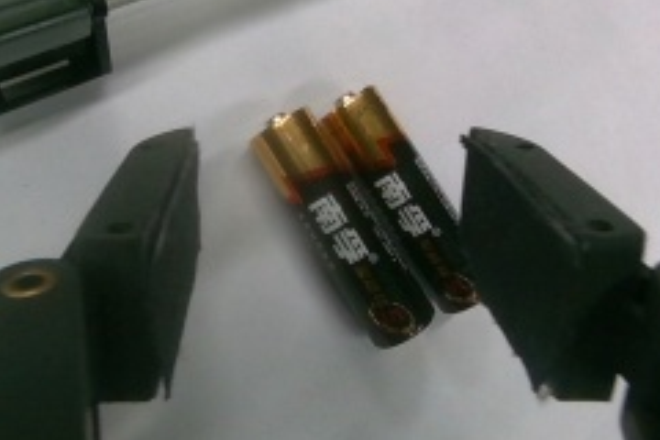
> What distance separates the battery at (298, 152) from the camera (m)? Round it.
Around 0.12 m.
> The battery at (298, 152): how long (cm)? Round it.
My estimate is 5 cm.
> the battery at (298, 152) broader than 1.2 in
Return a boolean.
False
